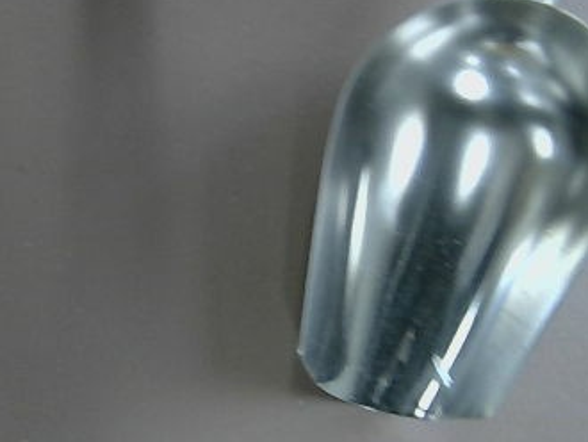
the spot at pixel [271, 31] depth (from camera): 30.8 centimeters
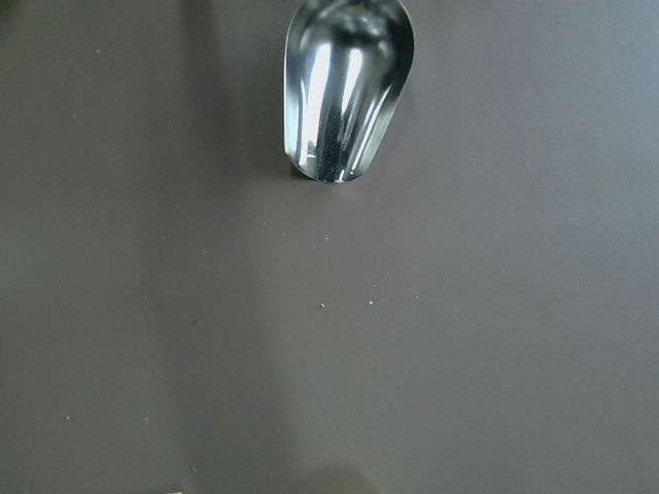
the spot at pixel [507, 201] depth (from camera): 39.4 centimeters
